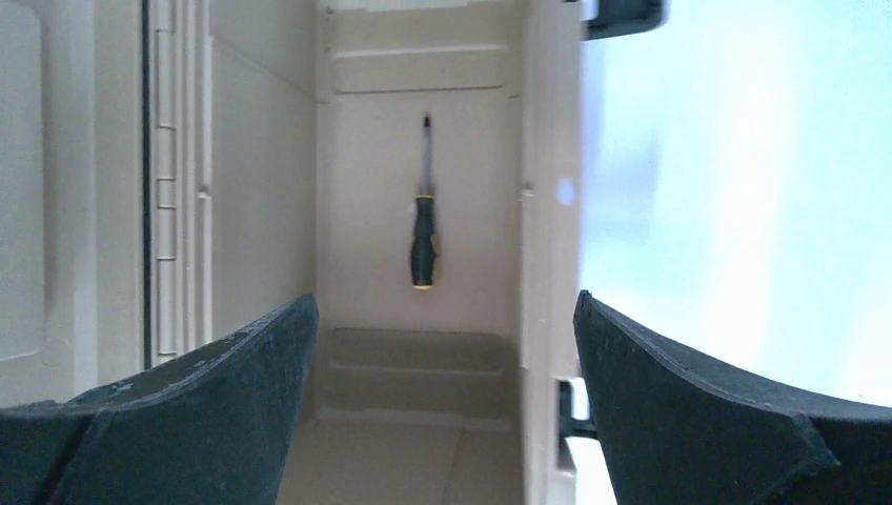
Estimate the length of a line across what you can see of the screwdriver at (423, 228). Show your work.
Actual span ~ 15.5 cm
Edges: (423, 122), (423, 288)
Apparent span = 288 - 122 = 166 px
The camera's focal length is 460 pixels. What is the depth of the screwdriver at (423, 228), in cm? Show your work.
Distance from the camera = focal length * actual span / apparent span = 460 * 15.5 / 166 = 43.0 cm
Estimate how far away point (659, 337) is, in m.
0.105
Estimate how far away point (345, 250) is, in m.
0.438
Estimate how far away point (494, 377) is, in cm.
42.3
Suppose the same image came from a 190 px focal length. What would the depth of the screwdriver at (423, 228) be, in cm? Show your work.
Distance from the camera = focal length * actual span / apparent span = 190 * 15.5 / 166 = 17.7 cm
